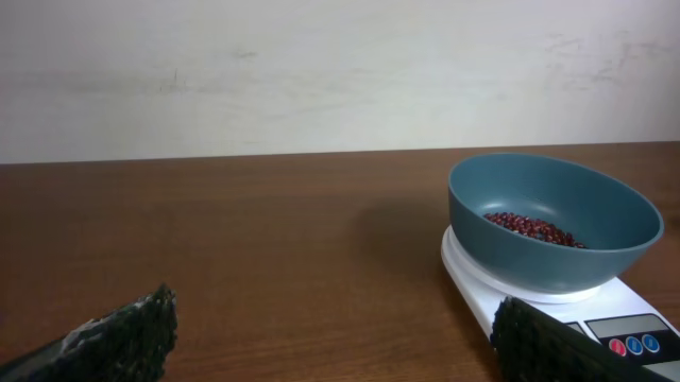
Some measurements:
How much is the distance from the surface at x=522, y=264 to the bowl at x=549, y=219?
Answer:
13.7cm
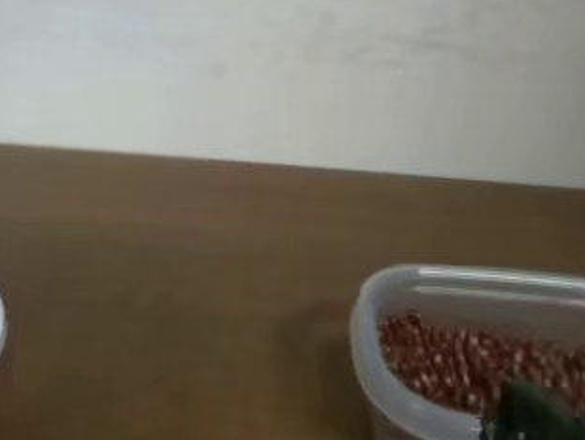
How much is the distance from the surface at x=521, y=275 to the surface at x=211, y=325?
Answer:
18.8cm
